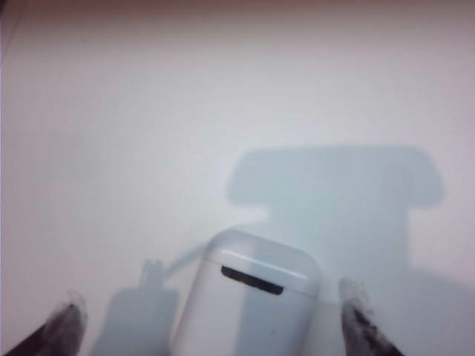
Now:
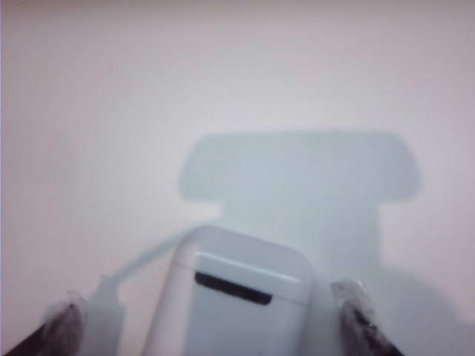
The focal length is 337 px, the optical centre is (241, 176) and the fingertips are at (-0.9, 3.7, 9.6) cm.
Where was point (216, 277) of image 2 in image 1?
[238, 271]
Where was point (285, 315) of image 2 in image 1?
[293, 304]
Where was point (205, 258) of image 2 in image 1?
[229, 255]
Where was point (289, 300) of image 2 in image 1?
[298, 291]
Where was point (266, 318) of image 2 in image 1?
[278, 306]
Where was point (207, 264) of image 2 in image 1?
[231, 260]
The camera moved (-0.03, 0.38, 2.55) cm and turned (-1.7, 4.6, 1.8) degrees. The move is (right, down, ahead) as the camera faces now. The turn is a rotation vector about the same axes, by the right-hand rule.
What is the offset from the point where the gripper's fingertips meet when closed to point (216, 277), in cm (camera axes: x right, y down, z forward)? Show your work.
Same point in image 1: (238, 271)
Lens distortion: small, but the shift is too small to rely on once the turn is undone
Depth by eye: about 9.4 cm
Right of the camera = (x - centre x) * depth / focal length = (216 - 241) * 9.4 / 337 = -0.7 cm
Down from the camera = (y - centre y) * depth / focal length = (277 - 176) * 9.4 / 337 = 2.8 cm
Offset = (right, down, depth) - fingertips = (-0.7, 2.8, 9.4) - (-0.9, 3.7, 9.6) = (0.2, -0.9, -0.2) cm
Between the fingers? yes
